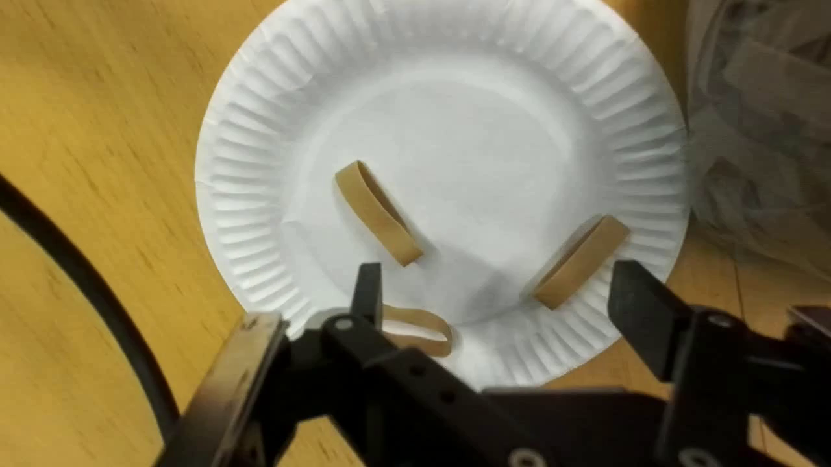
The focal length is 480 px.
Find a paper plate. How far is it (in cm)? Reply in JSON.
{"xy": [497, 102], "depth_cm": 21.0}
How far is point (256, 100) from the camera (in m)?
0.214
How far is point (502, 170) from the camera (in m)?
0.223
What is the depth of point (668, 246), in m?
0.224
